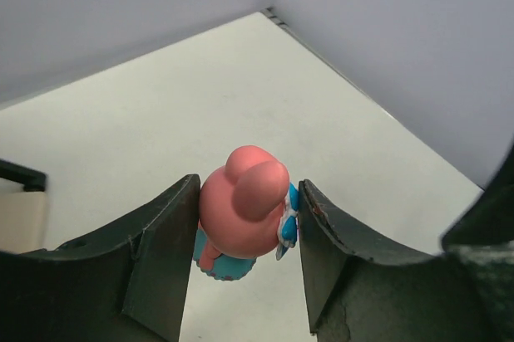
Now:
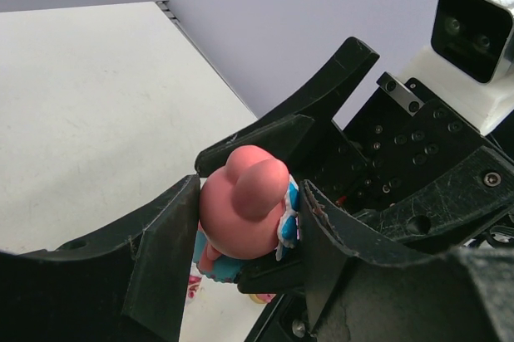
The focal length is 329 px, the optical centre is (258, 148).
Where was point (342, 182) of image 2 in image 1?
out of view
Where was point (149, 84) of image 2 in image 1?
[269, 101]
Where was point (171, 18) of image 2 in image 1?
[279, 24]
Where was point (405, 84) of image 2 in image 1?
moved
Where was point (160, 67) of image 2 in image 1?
[277, 80]
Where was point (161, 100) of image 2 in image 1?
[284, 116]
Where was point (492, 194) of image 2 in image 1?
moved
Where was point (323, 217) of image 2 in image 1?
on the gripper
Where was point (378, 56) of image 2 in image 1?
moved
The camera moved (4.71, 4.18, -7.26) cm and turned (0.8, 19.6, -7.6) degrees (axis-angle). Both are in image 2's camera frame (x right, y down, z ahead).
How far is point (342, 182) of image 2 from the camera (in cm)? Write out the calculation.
In image 1: out of view, so can't triangulate
Depth by eye ≈ 19.9 cm
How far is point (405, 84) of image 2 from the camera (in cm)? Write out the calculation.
In image 1: it moved, so can't triangulate
Depth by eye ≈ 18.8 cm
